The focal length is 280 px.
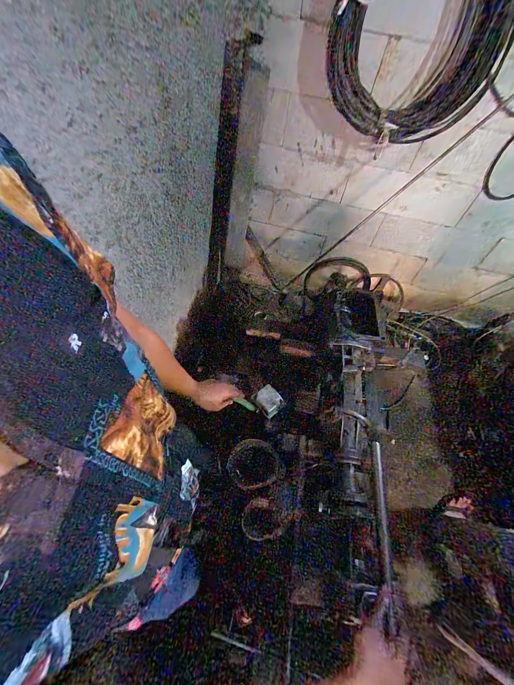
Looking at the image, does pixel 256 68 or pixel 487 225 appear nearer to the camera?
pixel 256 68

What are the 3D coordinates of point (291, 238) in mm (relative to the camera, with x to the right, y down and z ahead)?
(206, -622, 1646)

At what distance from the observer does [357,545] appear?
1.890 ft

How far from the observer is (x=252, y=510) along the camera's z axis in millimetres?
652

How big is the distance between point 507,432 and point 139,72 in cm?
188.2

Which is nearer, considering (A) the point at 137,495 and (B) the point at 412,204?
(A) the point at 137,495

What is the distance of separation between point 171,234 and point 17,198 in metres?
0.958

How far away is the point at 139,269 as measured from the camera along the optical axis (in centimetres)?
91.9

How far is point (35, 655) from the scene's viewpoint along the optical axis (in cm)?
19.5

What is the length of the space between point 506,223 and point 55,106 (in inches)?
68.14

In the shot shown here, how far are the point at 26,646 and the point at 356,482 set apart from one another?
600 millimetres

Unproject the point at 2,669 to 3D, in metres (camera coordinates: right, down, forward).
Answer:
(-0.160, 0.205, 0.174)

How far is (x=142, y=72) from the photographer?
0.702 metres

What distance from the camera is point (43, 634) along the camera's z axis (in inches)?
8.04

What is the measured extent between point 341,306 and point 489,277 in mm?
1194

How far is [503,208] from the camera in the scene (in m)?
1.258

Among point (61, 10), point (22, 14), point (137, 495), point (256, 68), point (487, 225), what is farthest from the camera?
point (487, 225)

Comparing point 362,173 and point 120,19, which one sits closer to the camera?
point 120,19

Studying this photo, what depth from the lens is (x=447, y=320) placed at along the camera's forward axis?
174.6cm

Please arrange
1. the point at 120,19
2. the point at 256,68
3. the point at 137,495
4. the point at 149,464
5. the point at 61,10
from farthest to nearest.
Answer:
1. the point at 256,68
2. the point at 120,19
3. the point at 61,10
4. the point at 149,464
5. the point at 137,495

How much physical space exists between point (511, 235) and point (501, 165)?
34.9cm

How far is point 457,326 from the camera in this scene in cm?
173.5

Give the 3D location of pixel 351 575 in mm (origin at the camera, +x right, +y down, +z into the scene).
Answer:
(187, 462, 549)
